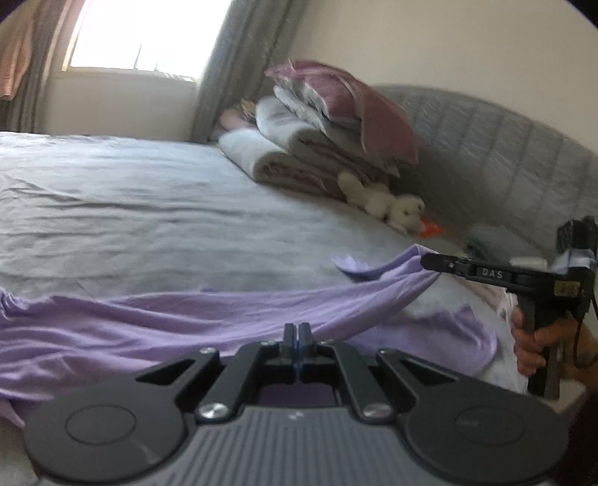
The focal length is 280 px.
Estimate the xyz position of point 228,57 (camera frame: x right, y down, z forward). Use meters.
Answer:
(-0.548, -1.692, 1.802)

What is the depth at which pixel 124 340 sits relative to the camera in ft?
0.570

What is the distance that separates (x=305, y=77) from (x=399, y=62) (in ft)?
2.501

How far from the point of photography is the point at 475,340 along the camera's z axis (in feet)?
1.088

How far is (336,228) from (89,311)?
1.760ft

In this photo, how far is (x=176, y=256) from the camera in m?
0.331

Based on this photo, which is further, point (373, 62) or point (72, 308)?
point (373, 62)

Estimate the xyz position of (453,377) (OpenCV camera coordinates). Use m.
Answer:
(0.046, 0.034, 0.067)

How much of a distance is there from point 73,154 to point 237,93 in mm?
1784

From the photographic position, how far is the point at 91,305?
0.608ft

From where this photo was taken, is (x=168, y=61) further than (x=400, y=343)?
Yes

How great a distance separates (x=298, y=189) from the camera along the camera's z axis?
2.953 feet

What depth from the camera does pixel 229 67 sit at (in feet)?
6.109

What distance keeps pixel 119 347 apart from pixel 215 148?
55.64 inches

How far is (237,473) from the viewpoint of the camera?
0.129 feet

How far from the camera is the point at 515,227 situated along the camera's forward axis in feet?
2.329

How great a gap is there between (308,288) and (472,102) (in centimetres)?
113.2

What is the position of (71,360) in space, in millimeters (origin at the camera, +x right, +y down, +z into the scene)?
(-154, 68, 138)

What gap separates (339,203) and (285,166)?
0.211m

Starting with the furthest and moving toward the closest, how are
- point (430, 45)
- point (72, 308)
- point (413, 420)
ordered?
point (430, 45)
point (72, 308)
point (413, 420)

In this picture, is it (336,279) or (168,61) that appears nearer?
(336,279)

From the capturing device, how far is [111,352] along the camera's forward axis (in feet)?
0.529

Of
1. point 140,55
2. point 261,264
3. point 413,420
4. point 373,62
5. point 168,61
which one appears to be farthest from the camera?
point 168,61
